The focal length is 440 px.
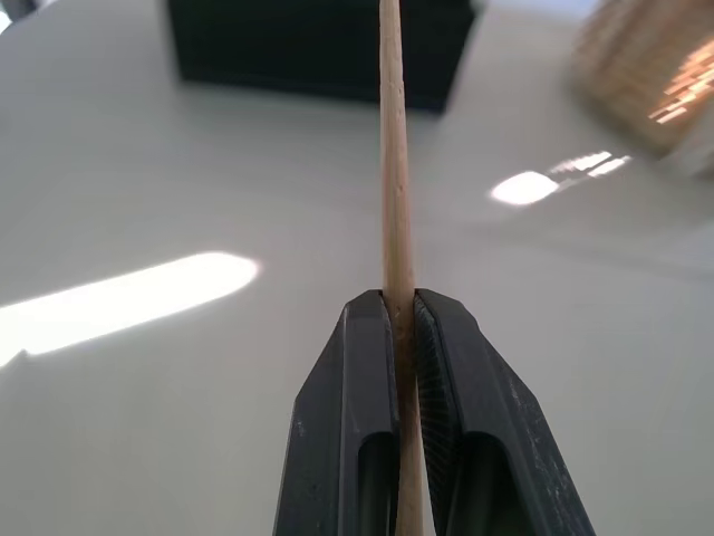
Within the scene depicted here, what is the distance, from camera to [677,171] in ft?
1.04

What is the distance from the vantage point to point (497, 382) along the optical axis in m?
0.07

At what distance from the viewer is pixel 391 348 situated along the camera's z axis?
0.231ft

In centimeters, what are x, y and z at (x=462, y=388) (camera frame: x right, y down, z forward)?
(1.5, 1.7, 6.3)

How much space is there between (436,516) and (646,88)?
376 mm

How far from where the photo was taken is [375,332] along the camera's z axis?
7.3 centimetres

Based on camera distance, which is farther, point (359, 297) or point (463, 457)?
point (359, 297)

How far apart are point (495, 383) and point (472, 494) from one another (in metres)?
0.02

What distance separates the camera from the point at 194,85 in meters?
0.33

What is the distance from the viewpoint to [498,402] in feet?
0.20

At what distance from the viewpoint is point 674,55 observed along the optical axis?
31.0cm

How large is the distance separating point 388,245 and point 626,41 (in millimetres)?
351

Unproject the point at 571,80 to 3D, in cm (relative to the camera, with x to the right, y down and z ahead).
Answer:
(18.5, -16.3, 38.4)

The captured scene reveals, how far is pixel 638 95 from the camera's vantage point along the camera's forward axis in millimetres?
338

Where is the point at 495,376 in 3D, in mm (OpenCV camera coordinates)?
(20, 16, 66)

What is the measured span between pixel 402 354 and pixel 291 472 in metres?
0.04

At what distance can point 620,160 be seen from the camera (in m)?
0.32

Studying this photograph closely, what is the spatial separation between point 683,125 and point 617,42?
86mm
